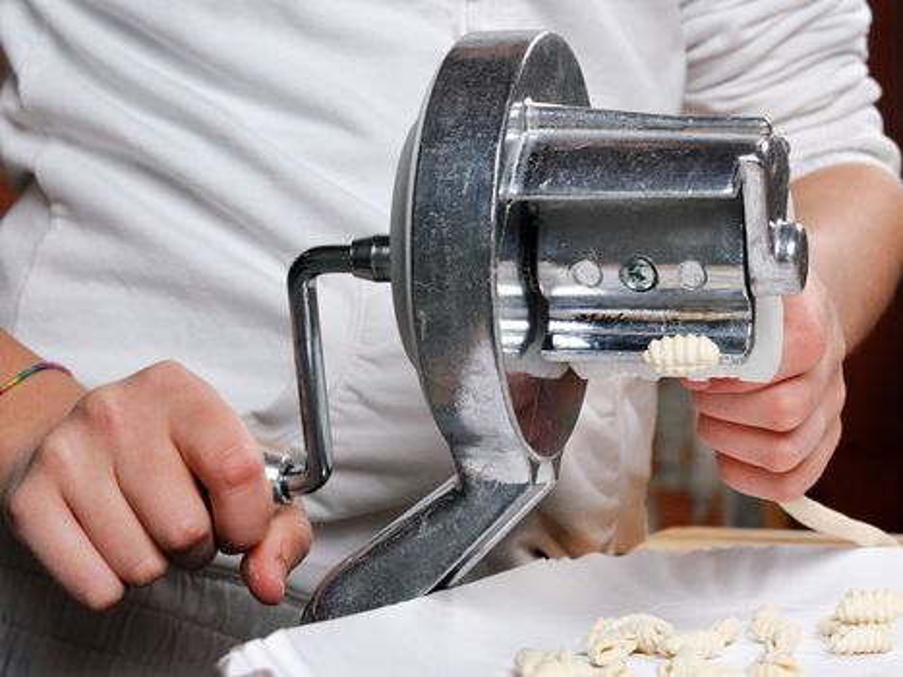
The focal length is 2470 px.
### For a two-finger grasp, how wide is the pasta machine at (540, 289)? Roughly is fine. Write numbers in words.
fourteen centimetres

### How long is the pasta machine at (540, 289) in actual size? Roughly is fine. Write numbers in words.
twenty-one centimetres

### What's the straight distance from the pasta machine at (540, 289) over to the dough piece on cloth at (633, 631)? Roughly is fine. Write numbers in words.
fourteen centimetres

